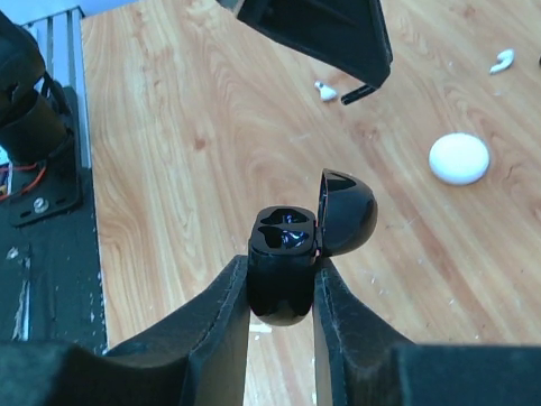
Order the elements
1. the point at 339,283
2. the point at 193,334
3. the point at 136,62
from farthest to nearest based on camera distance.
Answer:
the point at 136,62, the point at 339,283, the point at 193,334

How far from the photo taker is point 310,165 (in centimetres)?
41.2

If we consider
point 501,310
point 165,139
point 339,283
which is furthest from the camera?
point 165,139

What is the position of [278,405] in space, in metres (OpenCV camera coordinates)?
(0.006, 0.137, 0.292)

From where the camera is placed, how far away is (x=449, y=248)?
1.090ft

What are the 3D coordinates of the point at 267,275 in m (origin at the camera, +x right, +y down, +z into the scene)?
(-0.001, 0.020, 0.122)

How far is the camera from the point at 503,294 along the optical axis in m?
0.303

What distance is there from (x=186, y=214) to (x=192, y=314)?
12.59 inches

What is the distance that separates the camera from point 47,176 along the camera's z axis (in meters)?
0.464

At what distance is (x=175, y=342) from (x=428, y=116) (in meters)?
0.397

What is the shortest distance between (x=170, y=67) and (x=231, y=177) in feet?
0.694

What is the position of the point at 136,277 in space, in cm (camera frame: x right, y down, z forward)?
(-11.3, 6.4, 37.9)

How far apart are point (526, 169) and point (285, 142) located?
8.70 inches

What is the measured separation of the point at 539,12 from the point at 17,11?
712 millimetres

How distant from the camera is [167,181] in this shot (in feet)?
1.437

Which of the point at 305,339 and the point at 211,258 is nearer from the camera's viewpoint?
the point at 305,339

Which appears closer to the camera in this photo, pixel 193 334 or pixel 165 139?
pixel 193 334

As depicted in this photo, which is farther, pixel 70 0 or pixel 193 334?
pixel 70 0

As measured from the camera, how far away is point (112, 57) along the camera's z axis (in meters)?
0.591

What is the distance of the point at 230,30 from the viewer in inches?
22.57

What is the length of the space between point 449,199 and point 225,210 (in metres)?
0.197

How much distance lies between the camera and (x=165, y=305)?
0.356 meters

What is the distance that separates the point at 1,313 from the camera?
15.01 inches
